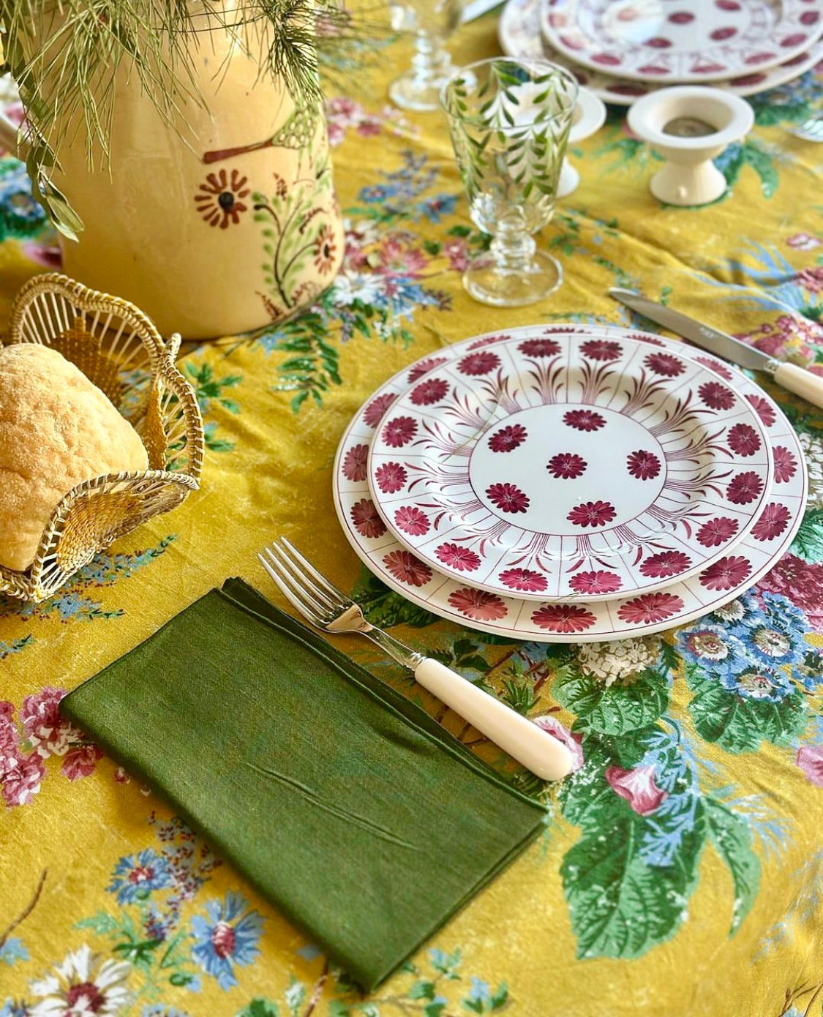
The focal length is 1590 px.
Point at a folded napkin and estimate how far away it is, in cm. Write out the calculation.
Location: (309, 778)
Endpoints: (130, 652), (476, 892)
Span in pixels = √((476 - 130)² + (892 - 652)²) = 421 px
Real span ≈ 20.8 cm
Distance = focal length · real span / span in pixels = 1590 · 20.8 / 421 = 78.6 cm
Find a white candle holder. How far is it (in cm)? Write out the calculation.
Location: (690, 138)
Endpoints: (681, 203), (697, 85)
Span in pixels = √((697 - 681)² + (203 - 85)²) = 119 px
Real span ≈ 8.3 cm
Distance = focal length · real span / span in pixels = 1590 · 8.3 / 119 = 110.9 cm
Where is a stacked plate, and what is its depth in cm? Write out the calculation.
Location: (570, 483)
Endpoints: (333, 483), (806, 483)
Span in pixels = 806 - 333 = 473 px
Real span ≈ 26.6 cm
Distance = focal length · real span / span in pixels = 1590 · 26.6 / 473 = 89.4 cm
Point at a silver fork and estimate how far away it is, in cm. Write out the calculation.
Location: (425, 668)
Endpoints: (257, 555), (565, 772)
Span in pixels = √((565 - 257)² + (772 - 555)²) = 377 px
Real span ≈ 19.2 cm
Distance = focal length · real span / span in pixels = 1590 · 19.2 / 377 = 81.0 cm
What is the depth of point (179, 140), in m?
0.936
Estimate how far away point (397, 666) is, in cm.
83.9
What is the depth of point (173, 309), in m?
1.020
